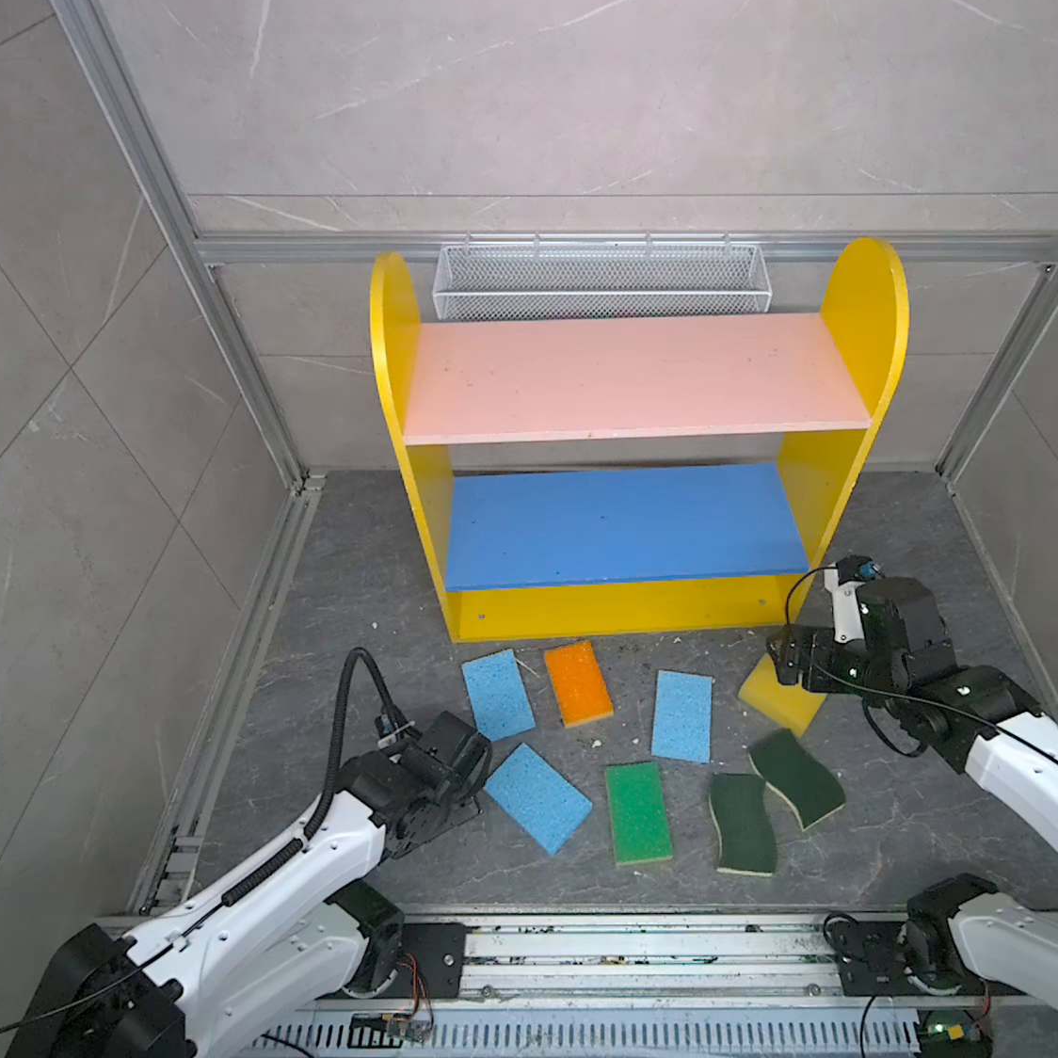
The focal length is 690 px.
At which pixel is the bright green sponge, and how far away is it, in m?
(641, 826), 0.827 m
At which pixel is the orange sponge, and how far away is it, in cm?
(584, 693), 94.4 cm
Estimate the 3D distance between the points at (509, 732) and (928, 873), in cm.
54.1
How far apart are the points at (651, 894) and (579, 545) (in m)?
0.435
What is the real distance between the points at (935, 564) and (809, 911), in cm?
57.9
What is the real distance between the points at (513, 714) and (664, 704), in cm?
20.4
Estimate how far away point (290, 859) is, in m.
0.509
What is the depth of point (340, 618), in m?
1.037
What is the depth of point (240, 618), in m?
1.098
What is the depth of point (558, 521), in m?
0.963
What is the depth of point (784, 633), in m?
0.740
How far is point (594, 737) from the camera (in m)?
0.916
